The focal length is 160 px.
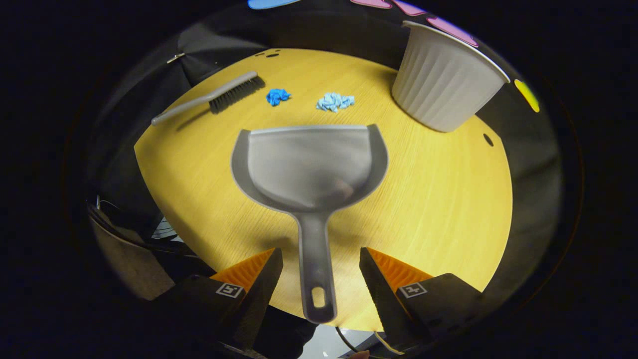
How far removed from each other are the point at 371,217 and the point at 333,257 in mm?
76

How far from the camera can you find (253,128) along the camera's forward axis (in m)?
0.25

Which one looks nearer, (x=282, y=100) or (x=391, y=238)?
(x=391, y=238)

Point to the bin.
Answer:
(445, 85)

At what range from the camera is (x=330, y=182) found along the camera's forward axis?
0.21 meters

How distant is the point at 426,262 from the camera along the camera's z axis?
0.17 m

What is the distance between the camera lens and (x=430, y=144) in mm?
243

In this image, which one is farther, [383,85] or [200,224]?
[383,85]

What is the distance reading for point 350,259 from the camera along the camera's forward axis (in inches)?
7.02

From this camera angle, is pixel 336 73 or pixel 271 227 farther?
pixel 336 73

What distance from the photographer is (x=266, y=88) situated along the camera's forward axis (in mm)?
299

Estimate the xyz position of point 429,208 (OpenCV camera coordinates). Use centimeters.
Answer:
(16.9, 4.4, 20.1)

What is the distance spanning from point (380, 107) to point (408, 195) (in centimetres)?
20.5

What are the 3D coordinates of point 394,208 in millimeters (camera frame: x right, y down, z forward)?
(102, 40, 202)

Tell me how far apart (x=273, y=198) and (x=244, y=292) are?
144 millimetres

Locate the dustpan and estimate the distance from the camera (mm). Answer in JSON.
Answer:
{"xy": [310, 165], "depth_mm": 219}

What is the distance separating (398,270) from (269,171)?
20.1 cm

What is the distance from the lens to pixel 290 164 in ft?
0.72

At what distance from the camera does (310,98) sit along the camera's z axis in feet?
0.92
